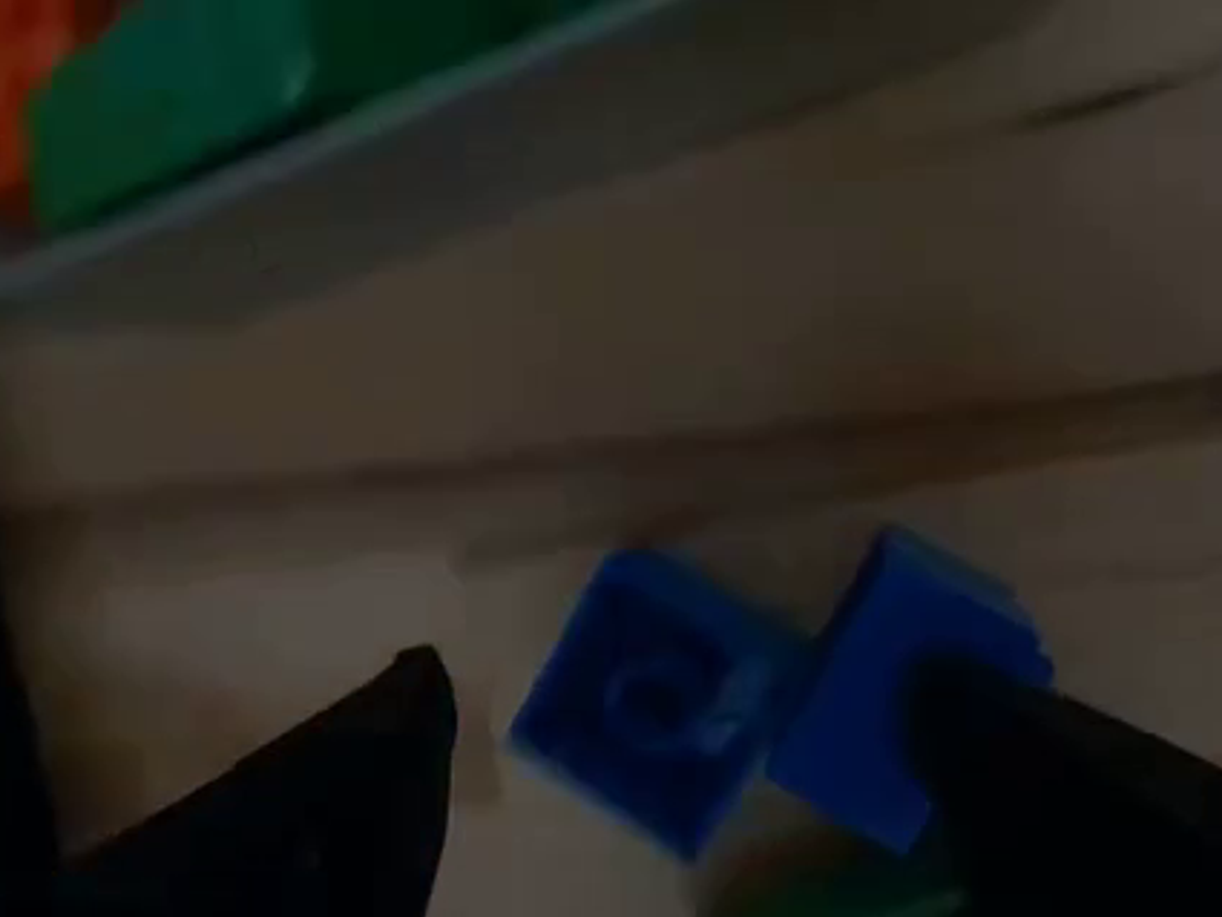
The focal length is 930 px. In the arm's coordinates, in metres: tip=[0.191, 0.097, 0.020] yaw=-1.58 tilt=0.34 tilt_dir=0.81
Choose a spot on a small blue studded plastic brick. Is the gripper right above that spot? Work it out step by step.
Small blue studded plastic brick: at (671, 674)
Spot straight below the gripper: (701, 676)
Gap right in the image ≈ -0.004 m
Gap up in the image ≈ 0.000 m
Image right, in the arm's axes = (cos(yaw), sin(yaw)) = (cos(-1.58), sin(-1.58)) = (-0.009, -1.000)
Image up, in the arm's axes = (-sin(yaw), cos(yaw)) = (1.000, -0.009)
Move = gap right × image right + gap up × image up = -0.004 × (-0.009, -1.000) + 0.000 × (1.000, -0.009) = (0.000, 0.004) m
New position = tip + move = (0.191, 0.097) + (0.000, 0.004) = (0.191, 0.101) m
Distance to move = √(0.000² + 0.004²) = 0.004 m
Lined up (within 0.02 m)? 0.004 < 0.02, so yes
